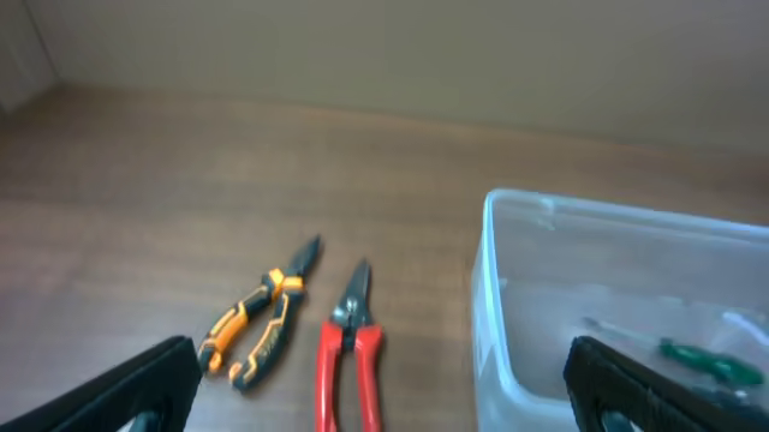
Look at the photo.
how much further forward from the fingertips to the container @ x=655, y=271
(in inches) 9.3
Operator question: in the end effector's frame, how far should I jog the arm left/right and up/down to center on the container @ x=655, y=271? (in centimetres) right by 25.6 and down by 13.6
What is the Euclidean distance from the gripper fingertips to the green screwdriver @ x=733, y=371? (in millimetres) 387
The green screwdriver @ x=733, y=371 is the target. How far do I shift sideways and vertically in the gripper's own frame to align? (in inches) right by 11.6 and down by 7.4
